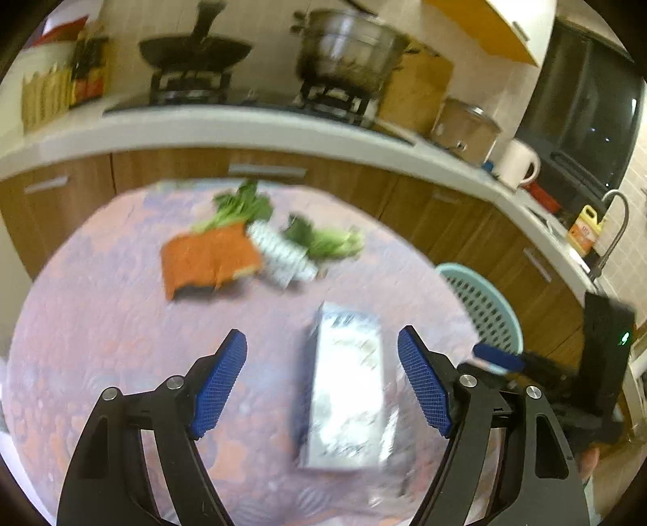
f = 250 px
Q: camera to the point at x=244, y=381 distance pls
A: 17.8 cm.
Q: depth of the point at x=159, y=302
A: The camera is 19.6 cm from the point at x=159, y=302.
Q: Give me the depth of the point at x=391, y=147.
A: 45.3 cm or so.
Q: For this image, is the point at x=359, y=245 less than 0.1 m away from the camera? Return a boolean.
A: false
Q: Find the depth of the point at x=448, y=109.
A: About 76.7 cm from the camera.
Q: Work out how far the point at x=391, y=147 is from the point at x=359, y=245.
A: I'd say 27.7 cm.
